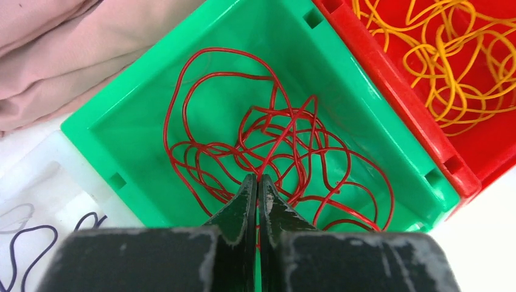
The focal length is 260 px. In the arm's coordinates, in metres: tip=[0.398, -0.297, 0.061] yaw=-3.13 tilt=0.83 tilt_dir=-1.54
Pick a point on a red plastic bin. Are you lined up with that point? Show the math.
Red plastic bin: at (473, 156)
Spot straight below the gripper: (260, 169)
Offset right in the picture ≈ 0.135 m
Offset up in the picture ≈ 0.009 m
Picture right, in the arm's axes = (cos(yaw), sin(yaw)) = (cos(-3.13), sin(-3.13)) = (-1.000, -0.012)
Picture up, in the arm's axes = (-sin(yaw), cos(yaw)) = (0.012, -1.000)
Move = offset right × picture right + offset up × picture up = 0.135 × (-1.000, -0.012) + 0.009 × (0.012, -1.000) = (-0.135, -0.011) m
New position = tip + move = (0.398, -0.297) + (-0.135, -0.011) = (0.263, -0.308) m
Distance to move = √((-0.135)² + (-0.011)²) = 0.135 m
Lined up (within 0.02 m)? 0.135 ≥ 0.02, so no
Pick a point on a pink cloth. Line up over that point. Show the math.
Pink cloth: at (56, 70)
Spot straight below the gripper: (260, 169)
Offset right in the picture ≈ -0.122 m
Offset up in the picture ≈ 0.065 m
Picture right, in the arm's axes = (cos(yaw), sin(yaw)) = (cos(-3.13), sin(-3.13)) = (-1.000, -0.012)
Picture up, in the arm's axes = (-sin(yaw), cos(yaw)) = (0.012, -1.000)
Move = offset right × picture right + offset up × picture up = -0.122 × (-1.000, -0.012) + 0.065 × (0.012, -1.000) = (0.123, -0.064) m
New position = tip + move = (0.398, -0.297) + (0.123, -0.064) = (0.521, -0.361) m
Distance to move = √(0.123² + (-0.064)²) = 0.139 m
Already lined up (within 0.02 m)? 0.139 ≥ 0.02, so no
